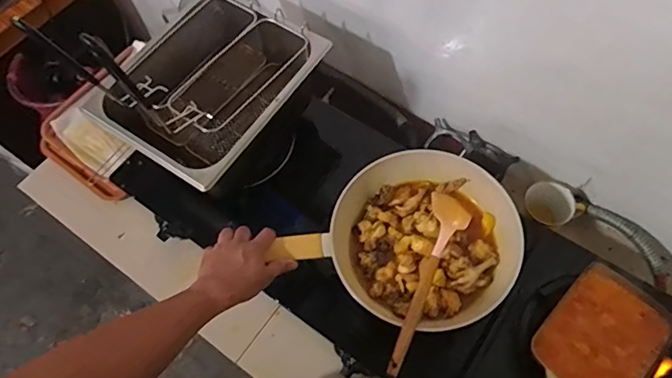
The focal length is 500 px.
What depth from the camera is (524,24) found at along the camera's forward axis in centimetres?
74.0

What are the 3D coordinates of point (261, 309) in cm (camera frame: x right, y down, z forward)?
(-13.9, 22.7, 94.6)

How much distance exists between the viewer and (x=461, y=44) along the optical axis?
842mm

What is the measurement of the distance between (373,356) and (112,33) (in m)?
1.235

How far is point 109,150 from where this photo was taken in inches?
42.80

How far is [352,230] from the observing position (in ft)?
2.680

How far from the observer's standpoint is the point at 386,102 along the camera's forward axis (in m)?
1.015

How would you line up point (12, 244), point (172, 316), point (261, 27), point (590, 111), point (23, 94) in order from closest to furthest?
1. point (172, 316)
2. point (590, 111)
3. point (261, 27)
4. point (23, 94)
5. point (12, 244)

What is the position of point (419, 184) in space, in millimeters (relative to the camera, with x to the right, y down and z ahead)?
(141, -7, 846)

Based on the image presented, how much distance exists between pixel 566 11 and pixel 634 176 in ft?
0.989

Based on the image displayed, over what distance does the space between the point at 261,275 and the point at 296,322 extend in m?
0.239

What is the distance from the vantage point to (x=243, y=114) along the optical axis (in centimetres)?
87.1

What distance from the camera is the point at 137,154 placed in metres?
0.993

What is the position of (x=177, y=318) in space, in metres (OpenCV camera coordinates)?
(-0.179, 0.147, 0.575)

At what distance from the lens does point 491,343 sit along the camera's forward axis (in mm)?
777

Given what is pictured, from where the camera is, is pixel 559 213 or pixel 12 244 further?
pixel 12 244

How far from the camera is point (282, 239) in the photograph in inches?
30.06

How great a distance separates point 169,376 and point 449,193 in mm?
1023

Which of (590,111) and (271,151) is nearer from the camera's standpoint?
(590,111)

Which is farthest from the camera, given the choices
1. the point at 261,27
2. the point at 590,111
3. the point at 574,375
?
the point at 261,27

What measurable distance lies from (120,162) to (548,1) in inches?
31.77

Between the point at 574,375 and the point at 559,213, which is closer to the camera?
the point at 574,375

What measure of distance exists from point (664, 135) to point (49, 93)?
137.7cm
